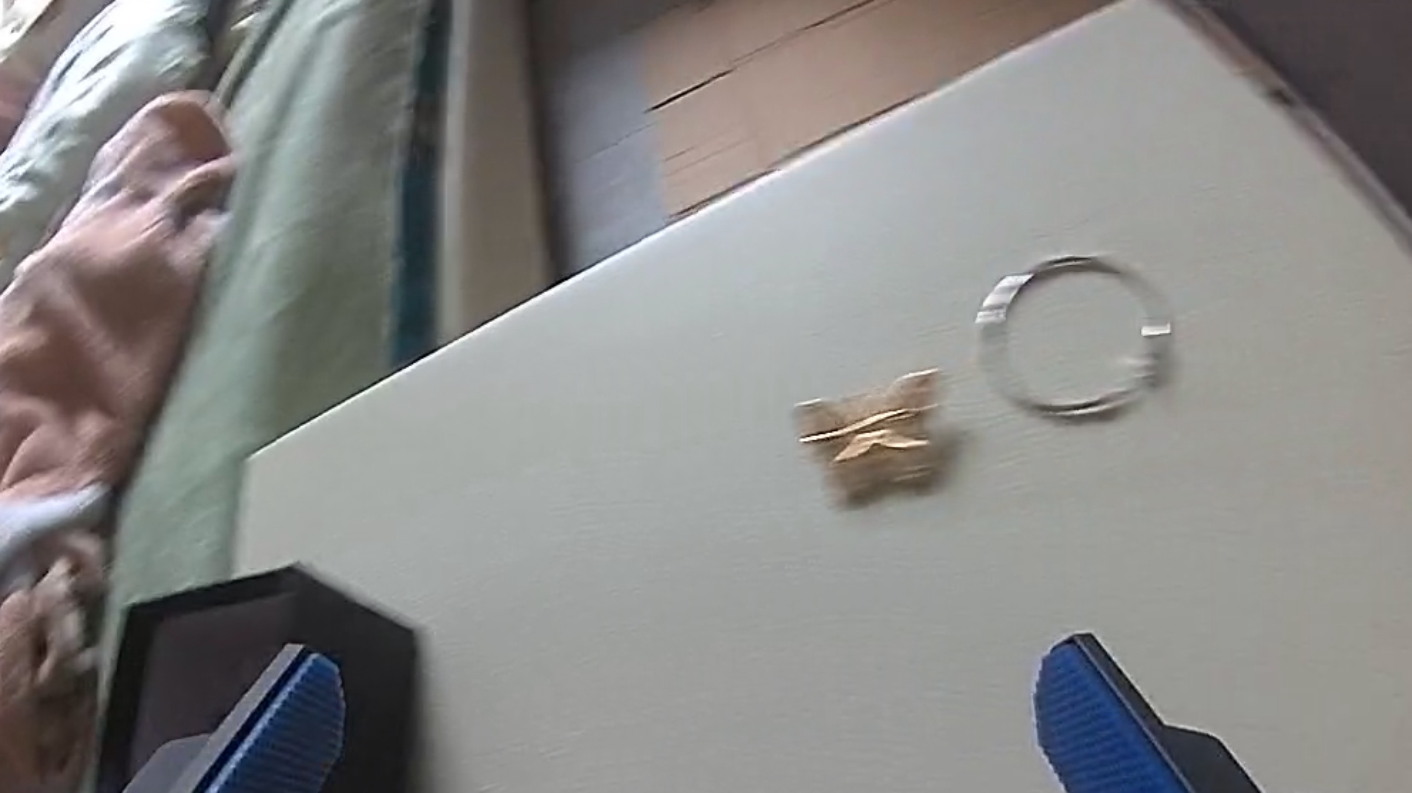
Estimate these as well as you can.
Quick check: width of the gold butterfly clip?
Best guess: 1.4 inches.
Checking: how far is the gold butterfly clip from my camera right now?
Around 9.3 inches.
